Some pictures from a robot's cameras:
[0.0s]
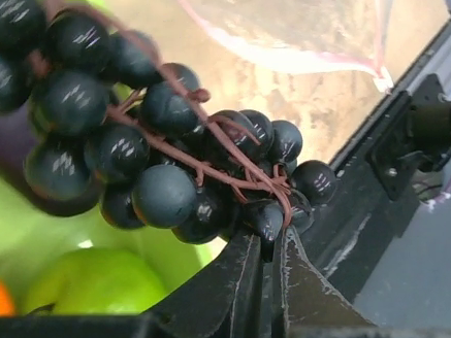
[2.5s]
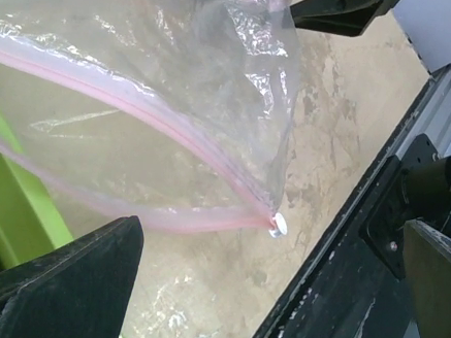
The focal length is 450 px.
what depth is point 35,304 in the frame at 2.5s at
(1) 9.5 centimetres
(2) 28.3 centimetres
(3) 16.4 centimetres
(1)
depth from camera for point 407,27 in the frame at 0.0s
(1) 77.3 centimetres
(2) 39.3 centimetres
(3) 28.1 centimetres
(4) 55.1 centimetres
(4)
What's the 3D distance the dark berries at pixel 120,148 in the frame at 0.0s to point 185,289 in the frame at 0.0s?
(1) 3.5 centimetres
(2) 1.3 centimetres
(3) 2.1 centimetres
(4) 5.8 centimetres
(4)
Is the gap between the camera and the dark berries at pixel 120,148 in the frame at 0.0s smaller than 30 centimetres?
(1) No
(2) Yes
(2)
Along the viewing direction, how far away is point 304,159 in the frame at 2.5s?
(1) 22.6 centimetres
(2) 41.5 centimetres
(2)
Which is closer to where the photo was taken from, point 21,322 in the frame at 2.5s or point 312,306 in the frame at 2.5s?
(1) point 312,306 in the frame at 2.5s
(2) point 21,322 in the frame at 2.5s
(2)
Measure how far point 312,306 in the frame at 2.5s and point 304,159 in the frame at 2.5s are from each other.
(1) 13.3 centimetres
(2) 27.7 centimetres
(1)
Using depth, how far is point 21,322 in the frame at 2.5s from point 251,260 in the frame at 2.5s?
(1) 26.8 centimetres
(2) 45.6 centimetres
(1)
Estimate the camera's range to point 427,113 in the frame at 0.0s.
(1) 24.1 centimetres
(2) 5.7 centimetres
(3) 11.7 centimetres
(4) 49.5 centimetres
(4)
